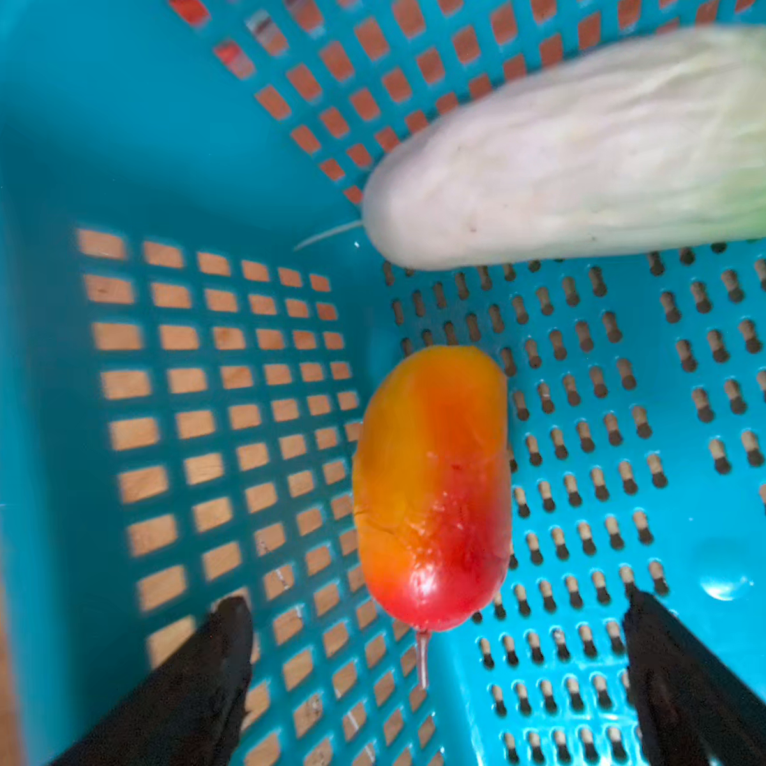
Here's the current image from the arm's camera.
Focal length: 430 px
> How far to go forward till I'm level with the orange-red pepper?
0.028 m
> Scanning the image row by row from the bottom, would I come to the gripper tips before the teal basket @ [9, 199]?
Yes
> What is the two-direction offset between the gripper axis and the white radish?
Right 0.045 m and up 0.086 m
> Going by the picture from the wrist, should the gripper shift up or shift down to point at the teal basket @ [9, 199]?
Up
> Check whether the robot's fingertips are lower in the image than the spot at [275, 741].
No
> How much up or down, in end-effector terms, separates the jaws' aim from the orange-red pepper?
Up 0.009 m
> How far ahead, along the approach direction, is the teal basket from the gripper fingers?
0.034 m
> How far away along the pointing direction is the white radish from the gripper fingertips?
0.049 m
